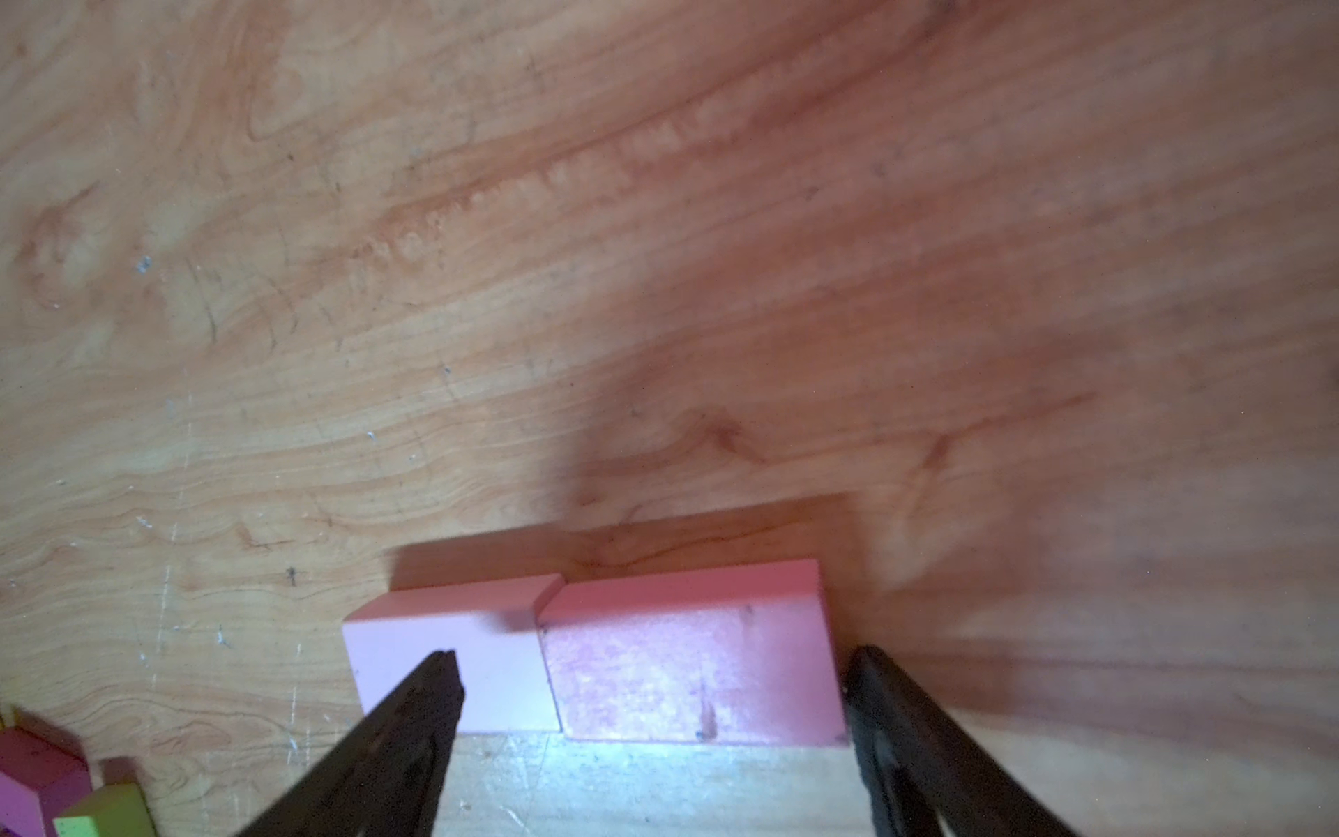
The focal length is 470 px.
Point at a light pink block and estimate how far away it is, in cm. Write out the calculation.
Pixel: (694, 655)
Edge pixels: (550, 679), (832, 650)
Size in pixels = √((832 − 550)² + (679 − 650)²) = 283 px
Actual size ≈ 5.8 cm
Depth = focal length × actual size ÷ size in pixels = 470 × 5.8 ÷ 283 = 9.6 cm
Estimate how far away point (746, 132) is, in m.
0.093
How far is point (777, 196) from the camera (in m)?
0.092
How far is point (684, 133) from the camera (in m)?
0.096
